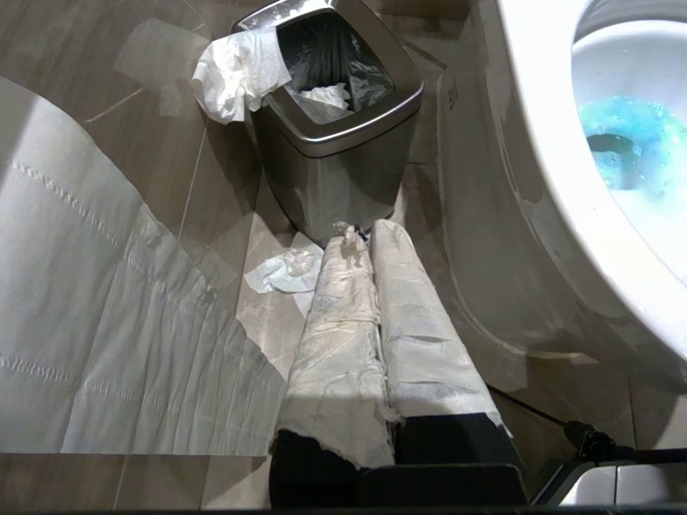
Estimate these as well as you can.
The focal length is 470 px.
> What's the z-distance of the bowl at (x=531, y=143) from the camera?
379 mm
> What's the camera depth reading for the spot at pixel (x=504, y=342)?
784 mm
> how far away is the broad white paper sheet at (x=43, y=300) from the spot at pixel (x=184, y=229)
384 mm
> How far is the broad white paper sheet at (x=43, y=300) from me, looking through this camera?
144 mm
